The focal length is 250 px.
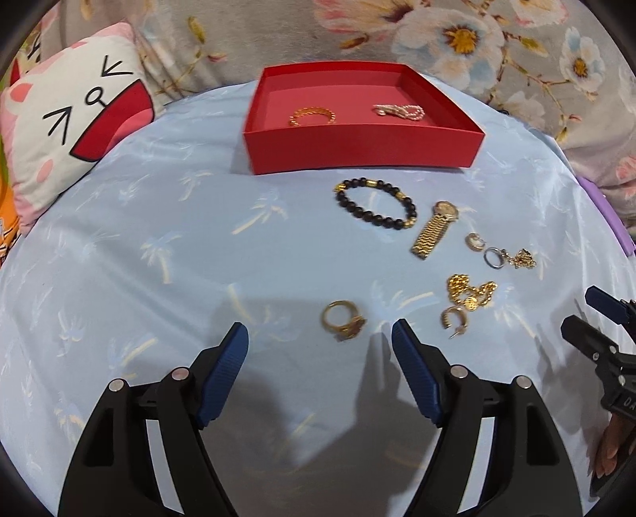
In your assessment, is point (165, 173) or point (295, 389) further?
point (165, 173)

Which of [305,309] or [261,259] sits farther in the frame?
[261,259]

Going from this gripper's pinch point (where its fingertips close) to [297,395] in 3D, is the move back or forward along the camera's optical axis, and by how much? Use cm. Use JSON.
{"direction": "back", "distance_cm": 2.2}

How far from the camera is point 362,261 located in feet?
0.527

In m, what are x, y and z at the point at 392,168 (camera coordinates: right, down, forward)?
(0.076, -0.092, 0.230)

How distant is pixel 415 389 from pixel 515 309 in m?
0.124

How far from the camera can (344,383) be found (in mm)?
113

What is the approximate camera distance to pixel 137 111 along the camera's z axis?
0.948 ft

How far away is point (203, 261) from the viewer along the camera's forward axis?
15.7cm

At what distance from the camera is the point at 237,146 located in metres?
0.251

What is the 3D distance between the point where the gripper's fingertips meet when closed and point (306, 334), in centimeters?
0.9

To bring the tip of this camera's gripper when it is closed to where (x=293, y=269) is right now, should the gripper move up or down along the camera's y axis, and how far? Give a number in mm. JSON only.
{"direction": "up", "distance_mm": 28}

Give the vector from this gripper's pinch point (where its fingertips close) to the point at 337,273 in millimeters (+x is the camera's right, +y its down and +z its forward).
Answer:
(13, -26, 24)

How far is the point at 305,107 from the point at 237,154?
0.131 metres

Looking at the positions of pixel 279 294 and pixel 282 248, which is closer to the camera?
pixel 279 294

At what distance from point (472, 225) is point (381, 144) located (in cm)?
11.0

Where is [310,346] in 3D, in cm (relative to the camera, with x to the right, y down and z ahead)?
(-0.4, 4.7, 12.5)

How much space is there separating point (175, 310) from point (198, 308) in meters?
0.017

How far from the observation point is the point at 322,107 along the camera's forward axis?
0.278 metres

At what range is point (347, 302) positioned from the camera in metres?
0.142

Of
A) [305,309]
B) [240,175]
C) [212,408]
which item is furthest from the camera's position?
[240,175]

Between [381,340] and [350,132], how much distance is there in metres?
0.165

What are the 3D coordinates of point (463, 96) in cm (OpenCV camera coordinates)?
(26.2, -29.3, 31.2)

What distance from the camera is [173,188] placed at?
0.692 feet

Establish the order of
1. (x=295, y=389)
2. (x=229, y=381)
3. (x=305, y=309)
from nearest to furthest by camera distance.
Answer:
(x=229, y=381) < (x=295, y=389) < (x=305, y=309)

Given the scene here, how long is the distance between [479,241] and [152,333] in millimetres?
253

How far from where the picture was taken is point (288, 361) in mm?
119
